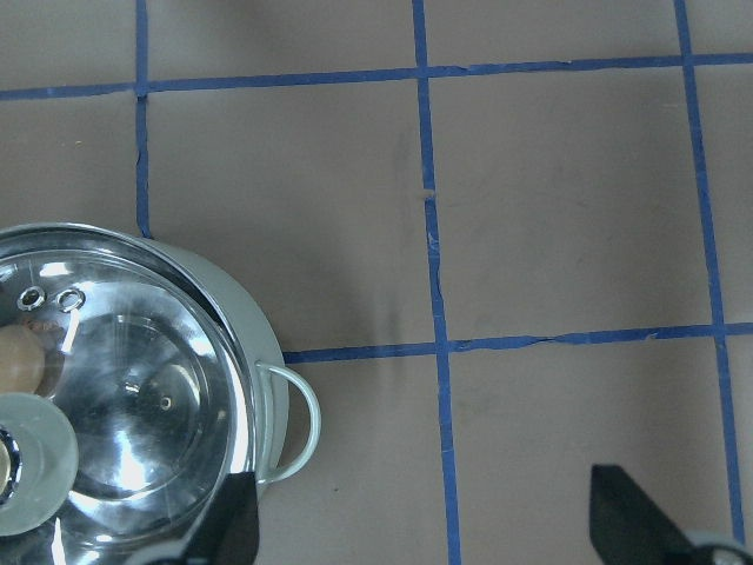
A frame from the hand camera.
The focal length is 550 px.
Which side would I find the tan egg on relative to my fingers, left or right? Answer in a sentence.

To grasp the tan egg, the jaws have to slide left.

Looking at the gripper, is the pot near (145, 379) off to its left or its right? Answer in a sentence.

Aligning the TCP with the pot requires a shift to the left.

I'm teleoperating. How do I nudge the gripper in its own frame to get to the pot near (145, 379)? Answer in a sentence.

It's 18.9 centimeters left, 4.3 centimeters down and 24.9 centimeters forward in the gripper's frame.

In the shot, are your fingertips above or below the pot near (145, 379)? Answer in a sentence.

The fingertips appear below the pot near (145, 379) in the shot.

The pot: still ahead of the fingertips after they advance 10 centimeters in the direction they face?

Yes

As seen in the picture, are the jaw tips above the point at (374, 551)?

Yes.

